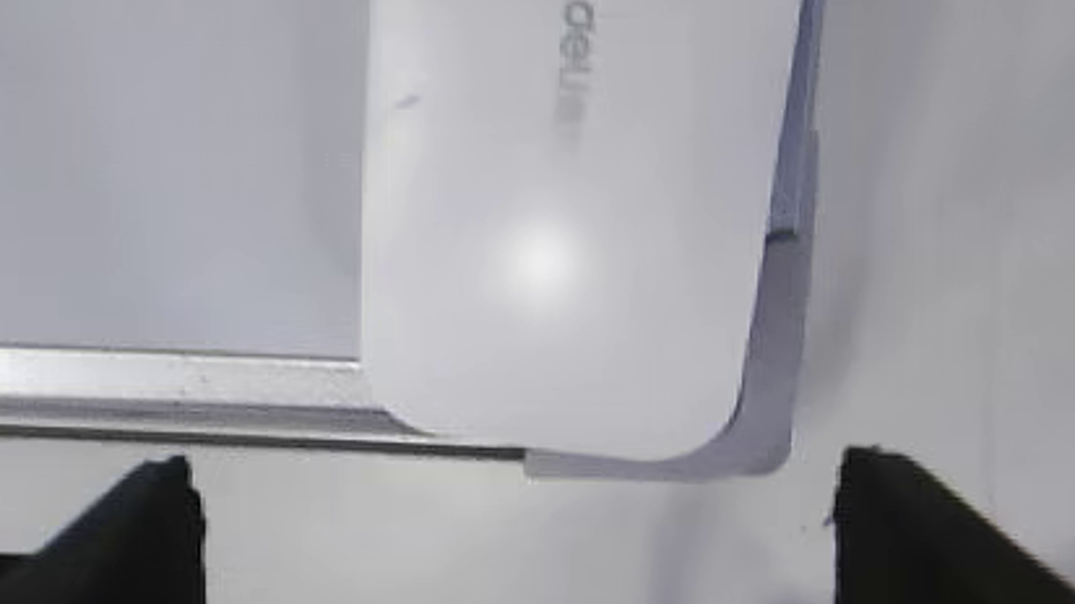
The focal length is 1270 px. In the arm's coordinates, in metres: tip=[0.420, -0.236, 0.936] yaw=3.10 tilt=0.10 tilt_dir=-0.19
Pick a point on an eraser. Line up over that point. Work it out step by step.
Eraser: pixel (581, 55)
Going straight down, the gripper lands at: (553, 236)
Gap right in the picture ≈ 0.004 m
Gap up in the picture ≈ 0.027 m
Picture right, in the arm's axes = (cos(yaw), sin(yaw)) = (cos(3.10), sin(3.10)) = (-0.999, 0.042)
Picture up, in the arm's axes = (-sin(yaw), cos(yaw)) = (-0.042, -0.999)
Move = gap right * picture right + gap up * picture up = 0.004 * (-0.999, 0.042) + 0.027 * (-0.042, -0.999) = (-0.005, -0.027) m
New position = tip + move = (0.420, -0.236) + (-0.005, -0.027) = (0.415, -0.263) m
Length of the move = sqrt((-0.005)^2 + (-0.027)^2) = 0.027 m
Lined up to begin with (within 0.02 m)? 0.027 >= 0.02, so no
